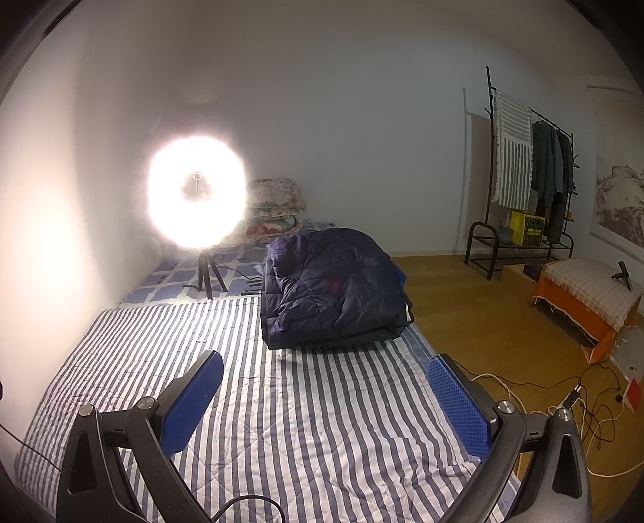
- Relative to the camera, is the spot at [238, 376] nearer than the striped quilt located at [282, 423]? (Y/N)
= N
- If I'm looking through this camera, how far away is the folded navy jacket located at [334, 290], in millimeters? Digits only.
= 480
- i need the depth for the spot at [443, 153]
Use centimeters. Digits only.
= 156.8
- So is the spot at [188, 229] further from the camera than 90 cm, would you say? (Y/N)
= N
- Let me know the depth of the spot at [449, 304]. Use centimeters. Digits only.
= 126.7
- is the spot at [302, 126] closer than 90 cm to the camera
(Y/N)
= N
